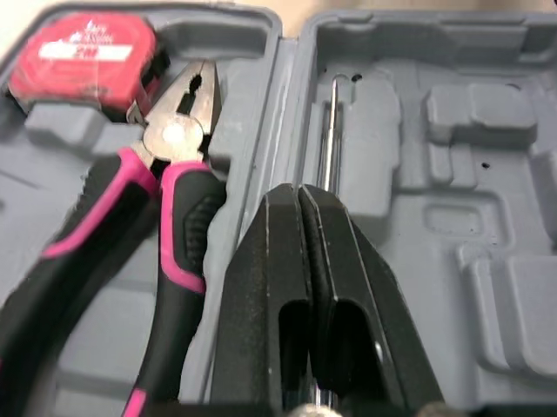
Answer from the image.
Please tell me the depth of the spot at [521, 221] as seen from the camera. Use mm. It's 110 mm away.
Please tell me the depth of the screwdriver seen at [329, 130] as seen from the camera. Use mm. It's 131 mm away.
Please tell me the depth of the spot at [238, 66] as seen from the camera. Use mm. It's 148 mm away.
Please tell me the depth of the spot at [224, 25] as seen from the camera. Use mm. It's 164 mm away.
